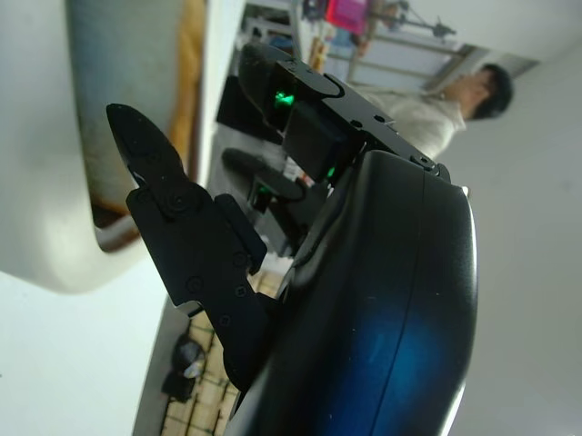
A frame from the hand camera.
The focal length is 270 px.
<question>What's the distance to the surface at (161, 349) from the camera position in inches?</question>
<answer>roughly 105.4 inches</answer>
<question>distance camera the surface at (204, 290)
In inches, please.</question>
<answer>roughly 2.8 inches</answer>
<question>So how far away from us is the surface at (83, 421) in this picture in inches?</question>
<answer>roughly 16.0 inches</answer>
